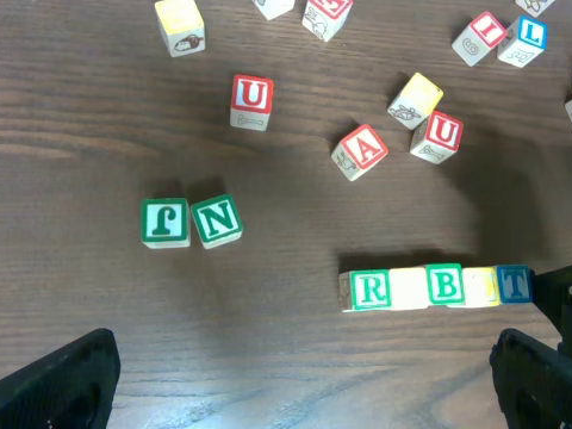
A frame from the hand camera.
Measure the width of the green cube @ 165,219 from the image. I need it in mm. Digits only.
30
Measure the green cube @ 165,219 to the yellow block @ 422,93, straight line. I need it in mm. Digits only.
227
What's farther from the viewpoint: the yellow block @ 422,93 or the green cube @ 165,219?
yellow block
